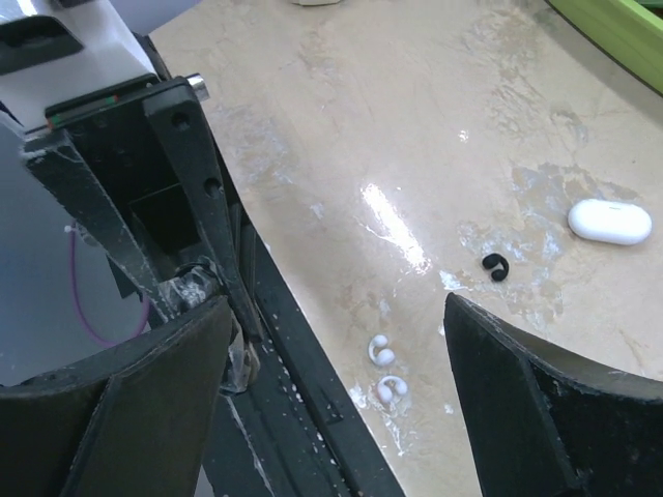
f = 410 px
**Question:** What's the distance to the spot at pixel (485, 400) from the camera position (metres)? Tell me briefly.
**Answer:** 0.106 m from the camera.

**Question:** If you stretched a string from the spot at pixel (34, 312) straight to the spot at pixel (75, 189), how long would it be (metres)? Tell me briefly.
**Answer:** 0.395 m or so.

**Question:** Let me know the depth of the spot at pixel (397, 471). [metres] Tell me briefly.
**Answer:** Estimated at 0.352 m.

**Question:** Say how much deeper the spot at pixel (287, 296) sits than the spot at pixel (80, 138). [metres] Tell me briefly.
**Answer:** Estimated 0.250 m.

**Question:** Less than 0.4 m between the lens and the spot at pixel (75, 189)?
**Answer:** yep

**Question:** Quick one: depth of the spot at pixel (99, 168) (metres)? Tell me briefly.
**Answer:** Roughly 0.184 m from the viewpoint.

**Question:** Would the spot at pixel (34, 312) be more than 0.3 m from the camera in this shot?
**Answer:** yep

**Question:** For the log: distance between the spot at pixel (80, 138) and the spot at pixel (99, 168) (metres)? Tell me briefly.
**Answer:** It comes to 0.016 m.

